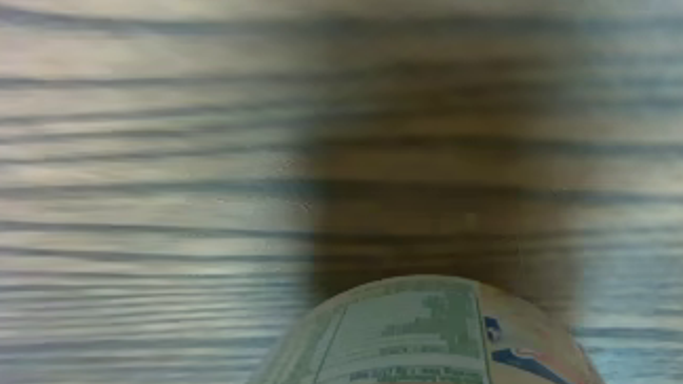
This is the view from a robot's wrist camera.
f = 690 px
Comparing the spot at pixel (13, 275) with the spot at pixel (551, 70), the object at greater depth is the spot at pixel (13, 275).
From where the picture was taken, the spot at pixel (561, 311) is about 13.5 centimeters away.
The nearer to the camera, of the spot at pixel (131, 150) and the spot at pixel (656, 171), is the spot at pixel (656, 171).
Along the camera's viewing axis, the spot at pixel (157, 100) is 14.1 centimeters out.
